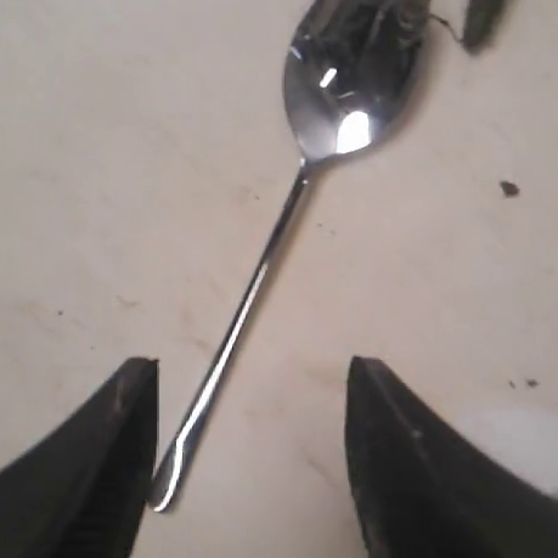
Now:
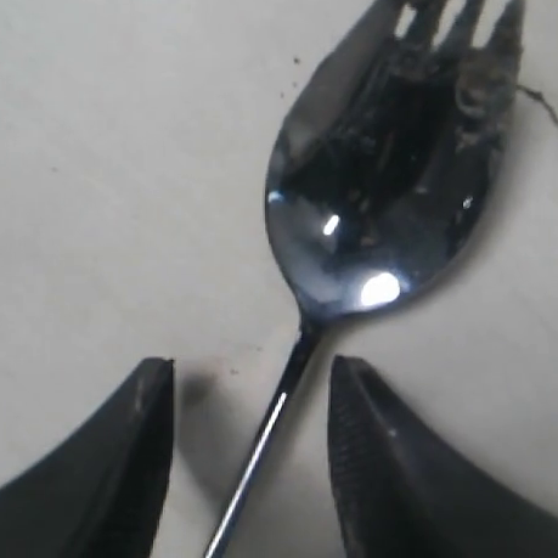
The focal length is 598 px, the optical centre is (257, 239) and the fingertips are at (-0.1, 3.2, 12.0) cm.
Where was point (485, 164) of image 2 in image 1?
[414, 54]
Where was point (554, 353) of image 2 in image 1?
[456, 182]
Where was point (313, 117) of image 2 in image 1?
[316, 20]
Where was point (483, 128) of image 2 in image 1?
[412, 36]
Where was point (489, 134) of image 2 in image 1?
[415, 39]
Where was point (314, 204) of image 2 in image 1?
[317, 65]
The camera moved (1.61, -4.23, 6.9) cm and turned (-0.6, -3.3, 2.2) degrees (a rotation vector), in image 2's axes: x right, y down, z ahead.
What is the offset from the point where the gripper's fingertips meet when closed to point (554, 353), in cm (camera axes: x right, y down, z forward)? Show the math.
Match in image 1: (456, 182)
Lens distortion: small
Corrected for the turn = (456, 182) rotated by (0.6, 3.3, -2.2) degrees = (493, 166)
Parallax in y = 166 − 353 = -187 px
Pixels from centre = 166 − 239 = -73 px
Depth = (focal length × move down − pixels from centre × move ahead) ÷ parallax = (598 × (-4.23) − (-73) × 6.9) ÷ (-187) = (-2529.54 − (-503.7)) ÷ (-187) = -2025.84 ÷ (-187) = 10.8 cm
Right of the camera = (x − centre x) × depth ÷ focal length = (554 − 257) × 10.8 ÷ 598 = 5.4 cm
Down from the camera = (y − centre y) × depth ÷ focal length = (353 − 239) × 10.8 ÷ 598 = 2.1 cm
Offset = (right, down, depth) − fingertips = (5.4, 2.1, 10.8) − (-0.1, 3.2, 12.0) = (5.5, -1.1, -1.2) cm
Between the fingers? no
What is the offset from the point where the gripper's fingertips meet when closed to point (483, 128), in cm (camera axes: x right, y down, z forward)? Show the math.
Match in image 1: (412, 36)
Lens distortion: small
Corrected for the turn = (412, 36) rotated by (0.6, 3.3, -2.2) degrees = (442, 19)
Parallax in y = 19 − 128 = -109 px
Pixels from centre = 19 − 239 = -220 px
Depth = (focal length × move down − pixels from centre × move ahead) ÷ parallax = (598 × (-4.23) − (-220) × 6.9) ÷ (-109) = (-2529.54 − (-1518)) ÷ (-109) = -1011.54 ÷ (-109) = 9.3 cm
Right of the camera = (x − centre x) × depth ÷ focal length = (483 − 257) × 9.3 ÷ 598 = 3.5 cm
Down from the camera = (y − centre y) × depth ÷ focal length = (128 − 239) × 9.3 ÷ 598 = -1.7 cm
Offset = (right, down, depth) − fingertips = (3.5, -1.7, 9.3) − (-0.1, 3.2, 12.0) = (3.6, -4.9, -2.7) cm
Between the fingers? no
